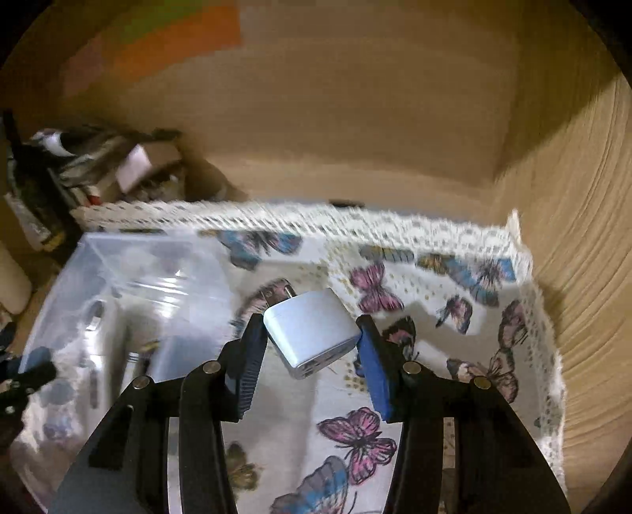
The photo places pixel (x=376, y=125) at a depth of 23.6 centimeters.
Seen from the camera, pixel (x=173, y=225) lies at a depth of 25.5 centimeters.
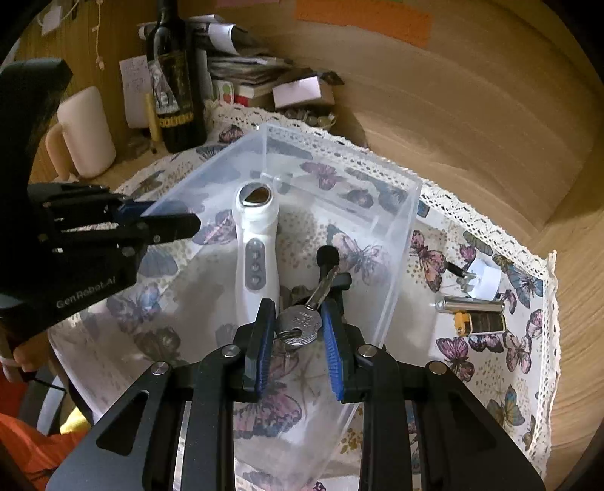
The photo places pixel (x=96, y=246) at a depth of 8.1 centimeters.
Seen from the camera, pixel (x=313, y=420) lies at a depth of 12.7 centimeters.
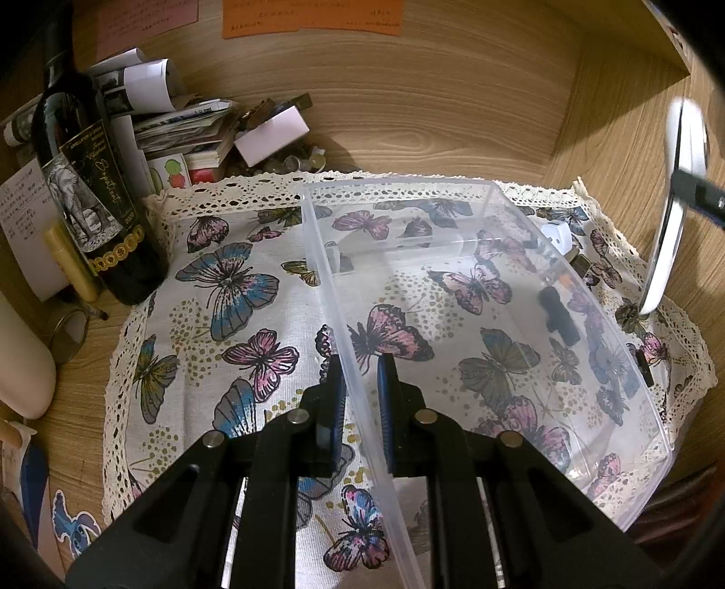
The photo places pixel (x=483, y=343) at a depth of 19.0 centimeters.
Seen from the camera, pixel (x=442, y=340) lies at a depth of 19.0 centimeters.
